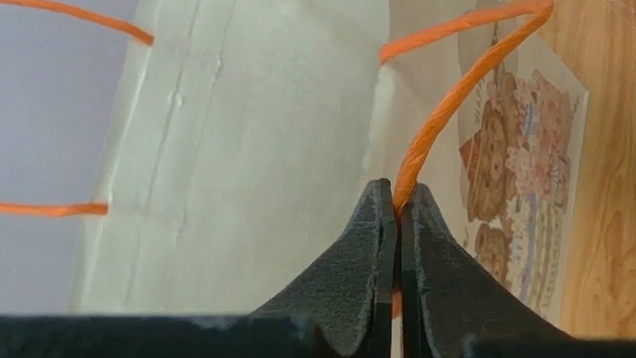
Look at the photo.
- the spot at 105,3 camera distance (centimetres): 48.1
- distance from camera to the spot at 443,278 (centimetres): 9.0
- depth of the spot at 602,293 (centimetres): 40.0
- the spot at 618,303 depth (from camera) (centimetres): 39.3
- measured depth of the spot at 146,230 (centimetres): 31.8
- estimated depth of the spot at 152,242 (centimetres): 31.9
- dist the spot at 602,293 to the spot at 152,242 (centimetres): 27.2
